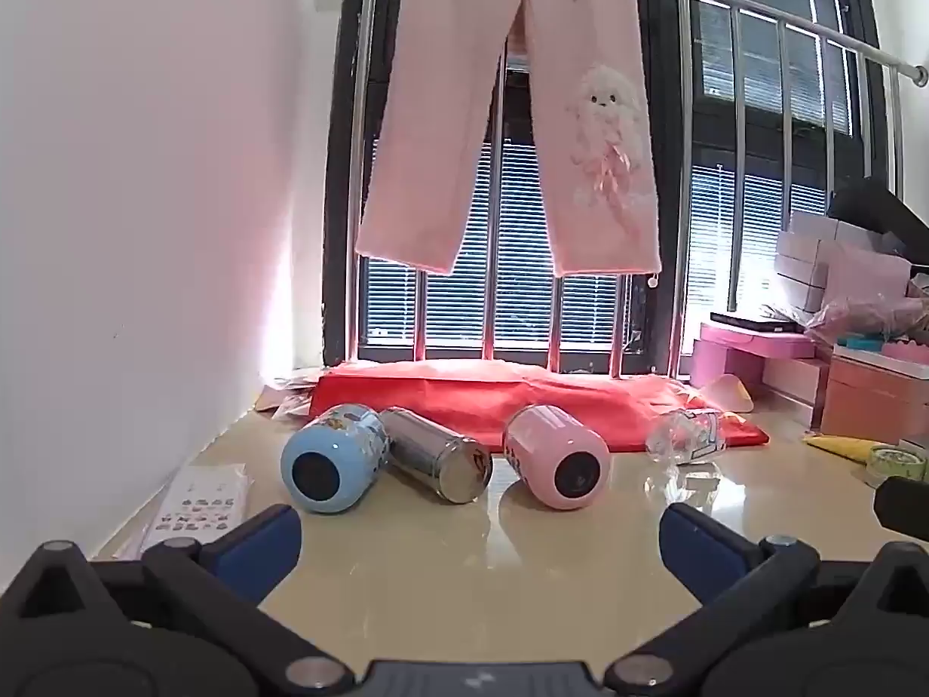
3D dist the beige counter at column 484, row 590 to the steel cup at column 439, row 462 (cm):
16
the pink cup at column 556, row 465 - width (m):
0.08
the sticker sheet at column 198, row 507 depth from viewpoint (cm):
47
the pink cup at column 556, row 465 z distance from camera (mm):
511
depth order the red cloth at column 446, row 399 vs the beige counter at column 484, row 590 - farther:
red cloth
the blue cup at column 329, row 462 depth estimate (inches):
18
